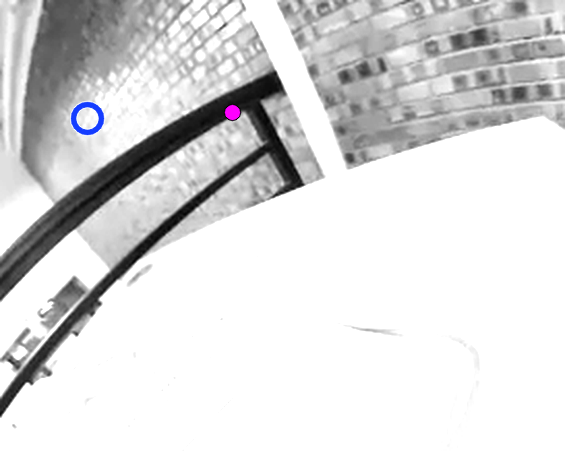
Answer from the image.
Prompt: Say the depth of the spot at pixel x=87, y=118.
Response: Approximately 2.390 metres

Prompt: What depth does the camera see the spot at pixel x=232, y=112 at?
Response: Approximately 1.110 metres

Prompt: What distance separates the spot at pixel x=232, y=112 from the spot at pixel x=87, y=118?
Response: Approximately 1.912 metres

